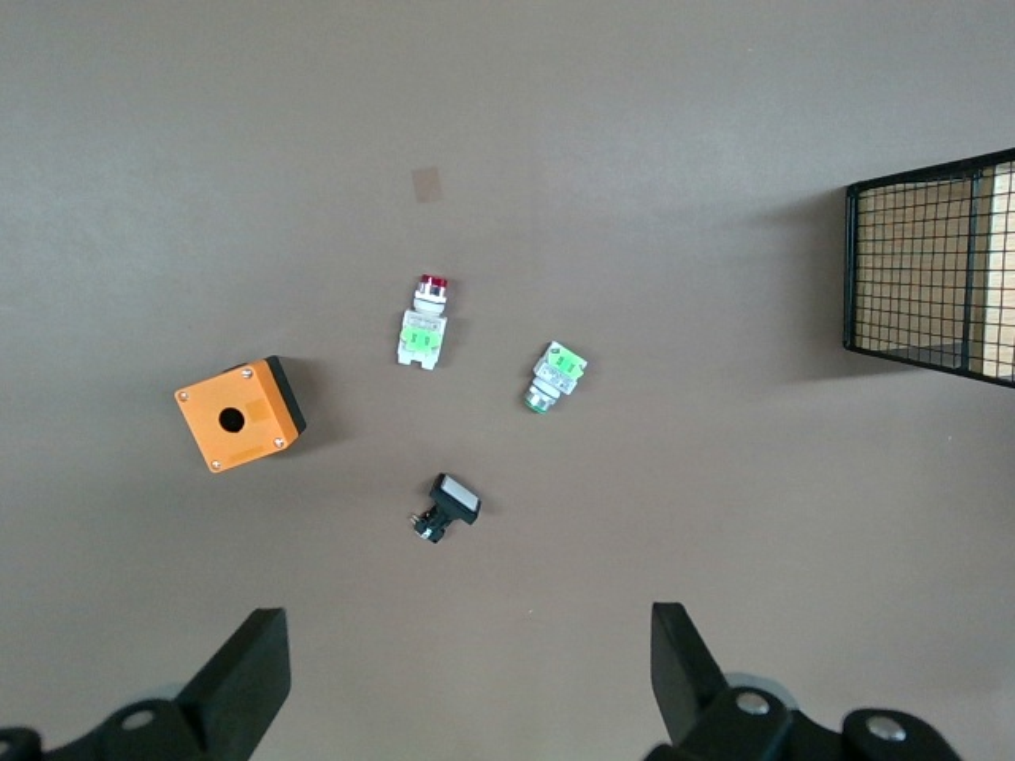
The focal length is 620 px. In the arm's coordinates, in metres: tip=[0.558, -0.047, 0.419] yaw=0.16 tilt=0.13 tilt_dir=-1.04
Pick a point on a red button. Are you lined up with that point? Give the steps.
Red button: at (422, 324)
Where the gripper would land: (479, 359)
Offset right in the picture ≈ -0.049 m
Offset up in the picture ≈ 0.037 m
Picture right, in the arm's axes = (cos(yaw), sin(yaw)) = (cos(0.16), sin(0.16)) = (0.987, 0.159)
Picture up, in the arm's axes = (-sin(yaw), cos(yaw)) = (-0.159, 0.987)
Move = offset right × picture right + offset up × picture up = -0.049 × (0.987, 0.159) + 0.037 × (-0.159, 0.987) = (-0.054, 0.029) m
New position = tip + move = (0.558, -0.047) + (-0.054, 0.029) = (0.504, -0.018) m
Length of the move = √((-0.054)² + 0.029²) = 0.061 m
Lined up (within 0.02 m)? 0.061 ≥ 0.02, so no
